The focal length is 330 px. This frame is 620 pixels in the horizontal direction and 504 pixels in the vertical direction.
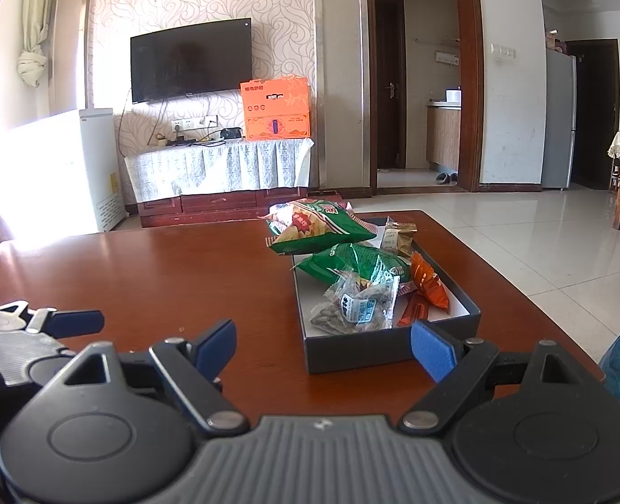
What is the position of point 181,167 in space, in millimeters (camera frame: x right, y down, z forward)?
(-828, -533, 1976)

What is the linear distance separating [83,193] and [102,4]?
5.456 ft

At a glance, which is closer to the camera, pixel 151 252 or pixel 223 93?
pixel 151 252

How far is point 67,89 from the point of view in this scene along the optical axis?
1.992 metres

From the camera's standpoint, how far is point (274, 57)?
213.5 centimetres

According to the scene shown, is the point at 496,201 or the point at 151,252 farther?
the point at 496,201

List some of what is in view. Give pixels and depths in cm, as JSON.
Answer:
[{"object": "box", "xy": [390, 346], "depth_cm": 31.6}]

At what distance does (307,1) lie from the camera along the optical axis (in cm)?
197.0

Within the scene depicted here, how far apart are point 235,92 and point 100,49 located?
1280 mm

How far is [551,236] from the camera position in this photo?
67.63 inches

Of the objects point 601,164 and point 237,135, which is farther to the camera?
point 601,164

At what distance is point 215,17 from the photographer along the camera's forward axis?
6.421 ft

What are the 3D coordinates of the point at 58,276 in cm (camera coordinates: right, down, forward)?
(-47.2, 4.8, 49.5)

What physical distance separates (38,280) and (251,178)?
1.656 metres

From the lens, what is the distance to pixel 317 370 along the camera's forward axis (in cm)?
31.7

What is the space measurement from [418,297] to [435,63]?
403.0 centimetres

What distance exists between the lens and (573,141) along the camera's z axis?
264.2cm

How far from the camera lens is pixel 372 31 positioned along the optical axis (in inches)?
81.64
